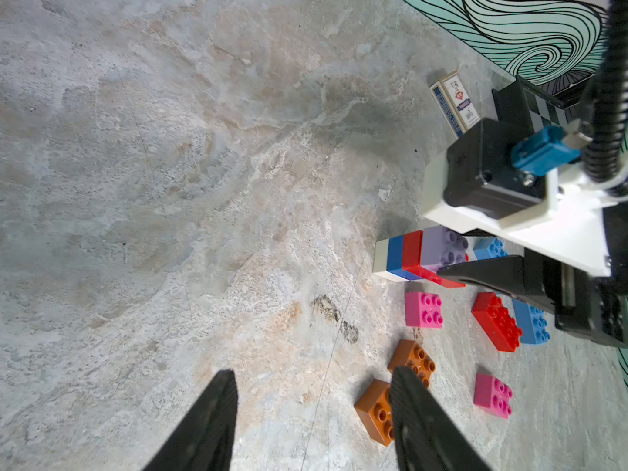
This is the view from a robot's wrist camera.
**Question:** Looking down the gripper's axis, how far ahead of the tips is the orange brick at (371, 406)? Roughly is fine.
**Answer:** roughly 87 mm

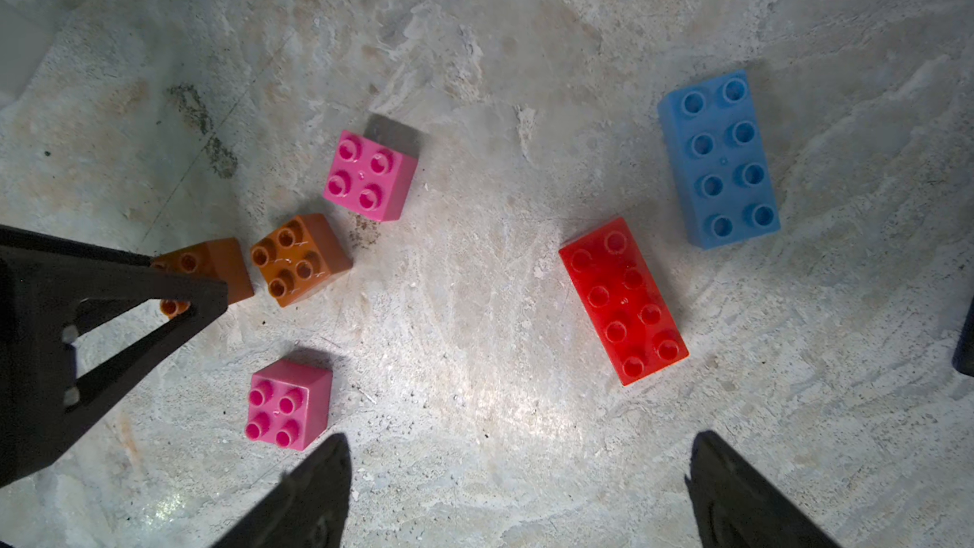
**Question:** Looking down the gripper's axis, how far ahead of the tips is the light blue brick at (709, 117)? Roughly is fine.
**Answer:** roughly 97 mm

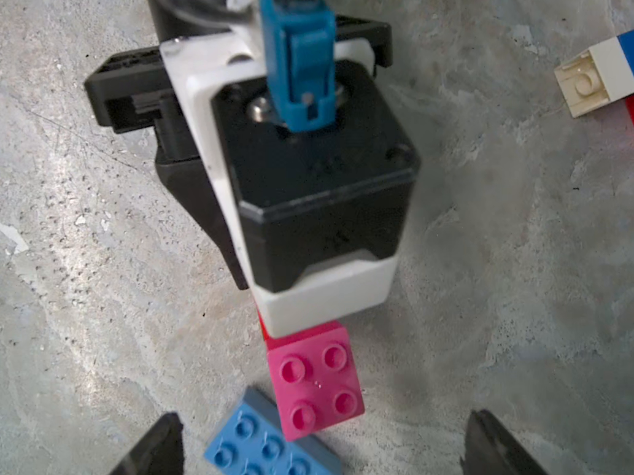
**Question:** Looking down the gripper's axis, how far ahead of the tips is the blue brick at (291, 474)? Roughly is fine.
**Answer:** roughly 67 mm

